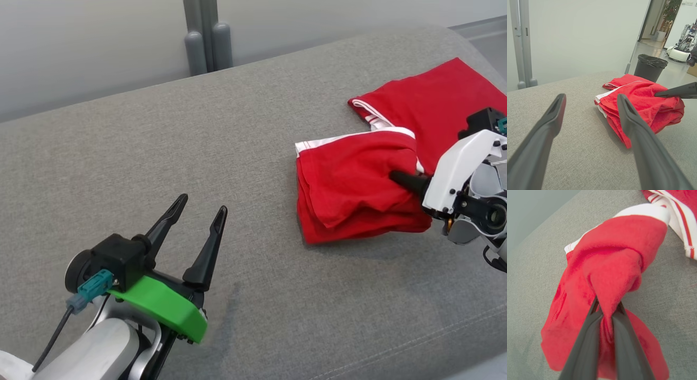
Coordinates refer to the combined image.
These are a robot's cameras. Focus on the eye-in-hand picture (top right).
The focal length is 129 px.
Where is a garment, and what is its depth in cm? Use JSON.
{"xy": [642, 103], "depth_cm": 28.2}
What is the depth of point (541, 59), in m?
0.699
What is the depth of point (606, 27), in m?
0.897
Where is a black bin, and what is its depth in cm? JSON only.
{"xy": [650, 67], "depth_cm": 119.6}
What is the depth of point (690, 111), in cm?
45.6
